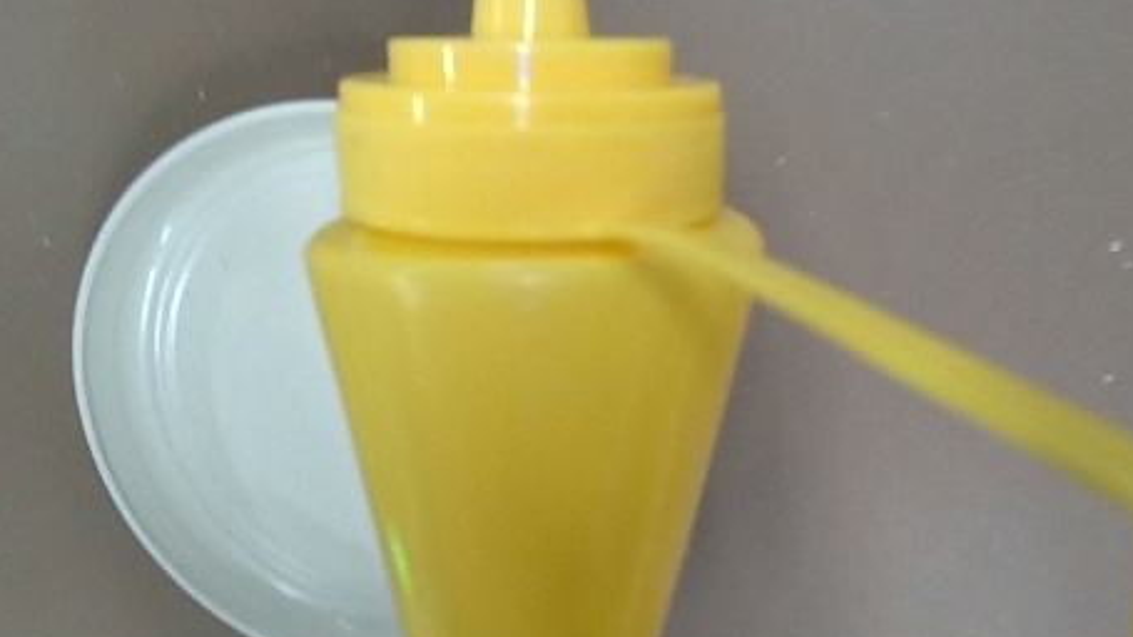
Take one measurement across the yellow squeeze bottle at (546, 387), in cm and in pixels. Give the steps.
Physical size: about 3.7 cm
Opposite edges: (353, 436), (737, 339)
Size in the image = sqrt((737 - 353)^2 + (436 - 339)^2) = 396 px
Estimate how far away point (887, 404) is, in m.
0.318
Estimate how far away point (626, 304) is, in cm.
7.9
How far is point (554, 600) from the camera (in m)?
0.088
